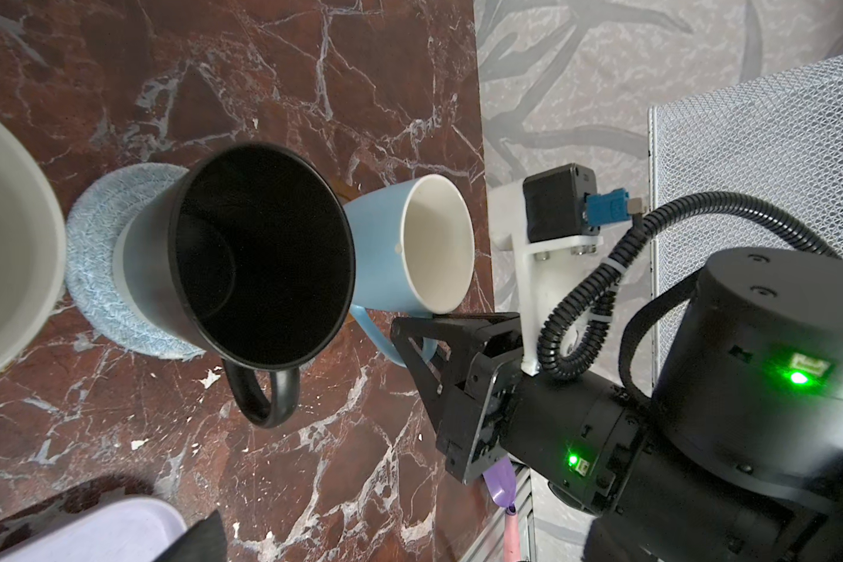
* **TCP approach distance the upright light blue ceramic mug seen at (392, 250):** 6.3 inches
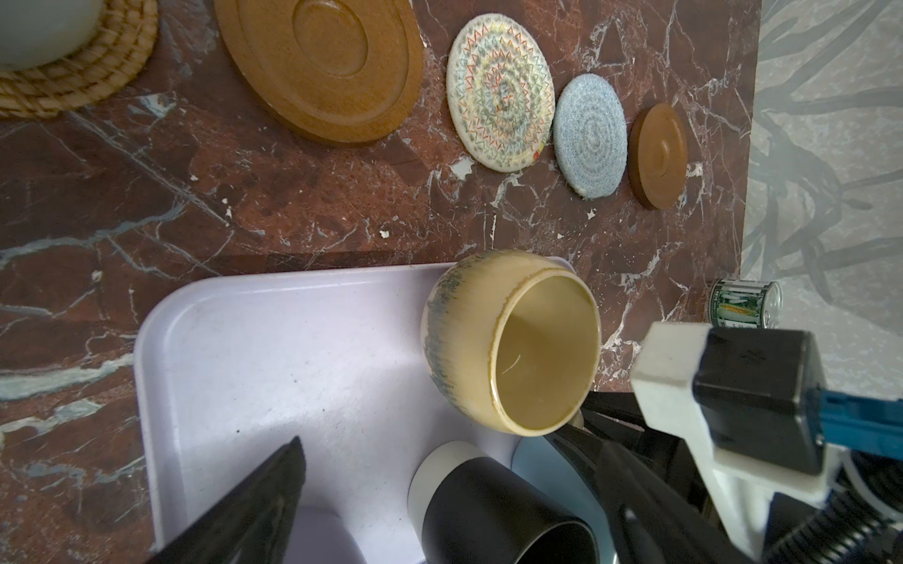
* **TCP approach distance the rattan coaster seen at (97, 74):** 3.8 inches
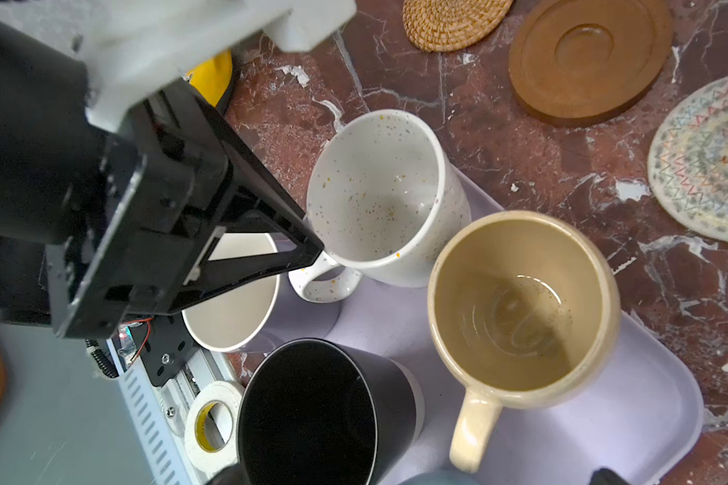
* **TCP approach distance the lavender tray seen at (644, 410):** 3.9 inches
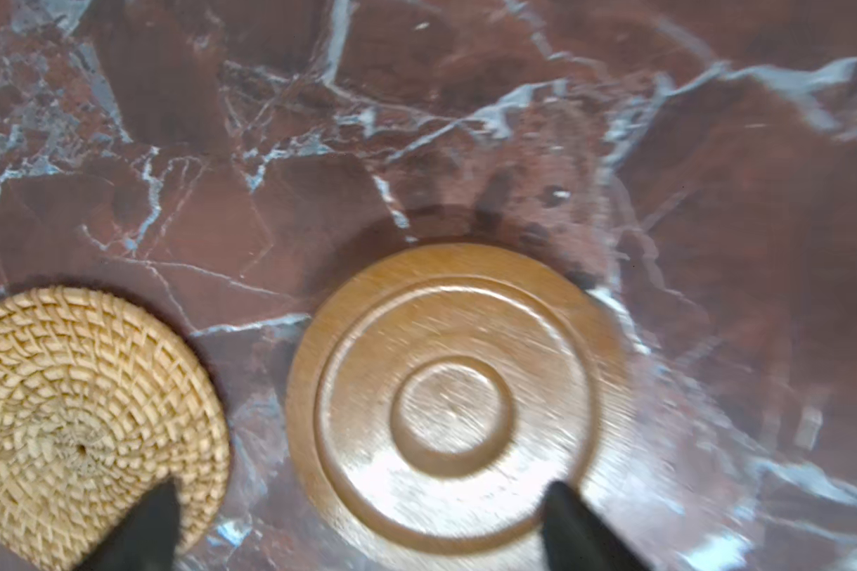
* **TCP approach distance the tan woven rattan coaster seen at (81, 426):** 2.3 inches
